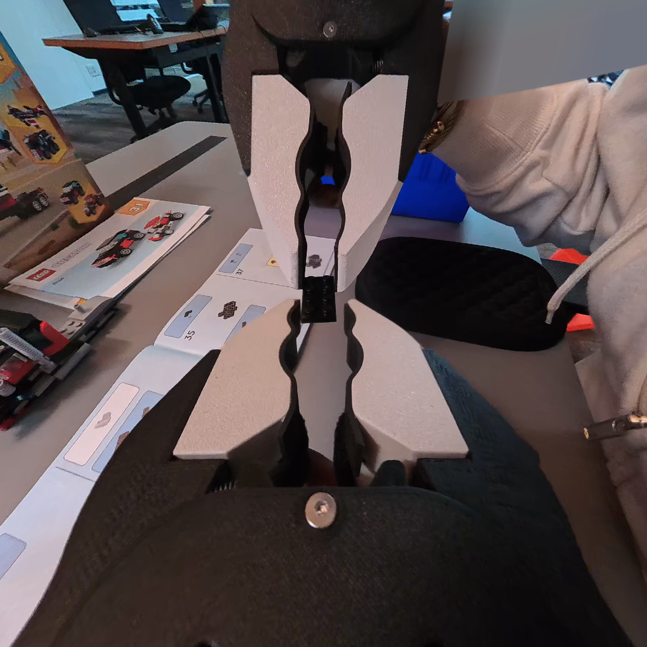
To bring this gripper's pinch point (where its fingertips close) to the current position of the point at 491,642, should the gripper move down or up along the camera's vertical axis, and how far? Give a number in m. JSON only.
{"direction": "down", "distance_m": 0.052}

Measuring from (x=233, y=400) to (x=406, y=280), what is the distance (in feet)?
0.71

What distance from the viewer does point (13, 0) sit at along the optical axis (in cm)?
303.6

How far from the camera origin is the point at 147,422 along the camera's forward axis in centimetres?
7.0

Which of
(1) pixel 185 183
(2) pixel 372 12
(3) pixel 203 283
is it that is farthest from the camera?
(1) pixel 185 183

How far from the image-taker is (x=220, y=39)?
217.1 centimetres

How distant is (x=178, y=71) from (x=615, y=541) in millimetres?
5017

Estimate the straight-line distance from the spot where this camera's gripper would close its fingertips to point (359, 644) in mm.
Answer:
120

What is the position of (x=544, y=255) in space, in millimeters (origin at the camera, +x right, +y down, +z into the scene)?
(663, -204, 813)

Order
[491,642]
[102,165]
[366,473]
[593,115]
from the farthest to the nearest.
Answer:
[102,165] > [593,115] > [366,473] > [491,642]

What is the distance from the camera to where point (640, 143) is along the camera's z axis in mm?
175

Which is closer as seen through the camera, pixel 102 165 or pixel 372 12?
pixel 372 12

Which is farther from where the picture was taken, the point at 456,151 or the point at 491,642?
the point at 456,151

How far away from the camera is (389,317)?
0.24 m

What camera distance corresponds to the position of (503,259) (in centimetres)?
27.3

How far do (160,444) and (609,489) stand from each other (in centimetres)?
24.1

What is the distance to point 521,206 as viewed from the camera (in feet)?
0.75

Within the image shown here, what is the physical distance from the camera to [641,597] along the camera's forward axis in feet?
0.43

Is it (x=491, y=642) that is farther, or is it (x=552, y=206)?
(x=552, y=206)

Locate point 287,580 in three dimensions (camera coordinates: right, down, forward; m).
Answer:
(-0.005, 0.039, 0.041)

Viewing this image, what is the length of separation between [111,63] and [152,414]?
2743 mm

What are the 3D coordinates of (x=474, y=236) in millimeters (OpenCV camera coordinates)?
(186, -108, 335)

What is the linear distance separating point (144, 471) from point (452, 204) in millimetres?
388

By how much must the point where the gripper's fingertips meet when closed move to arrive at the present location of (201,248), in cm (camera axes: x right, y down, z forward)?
(-14.8, -8.1, 18.7)

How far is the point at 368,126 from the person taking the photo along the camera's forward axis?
11.6 centimetres

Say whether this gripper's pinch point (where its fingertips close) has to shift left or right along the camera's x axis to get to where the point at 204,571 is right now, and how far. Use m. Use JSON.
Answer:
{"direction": "left", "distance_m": 0.018}

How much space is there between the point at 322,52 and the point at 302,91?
0.02m
